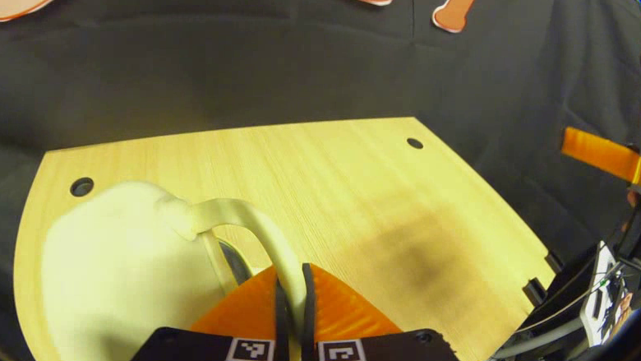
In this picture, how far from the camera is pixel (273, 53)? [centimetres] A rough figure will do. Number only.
45
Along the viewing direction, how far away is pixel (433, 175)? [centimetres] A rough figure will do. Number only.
69
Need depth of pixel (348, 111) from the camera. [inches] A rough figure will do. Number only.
29
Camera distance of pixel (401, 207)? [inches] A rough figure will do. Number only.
23
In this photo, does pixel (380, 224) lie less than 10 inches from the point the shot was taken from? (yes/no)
no
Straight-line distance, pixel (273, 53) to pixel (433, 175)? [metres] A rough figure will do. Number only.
0.55
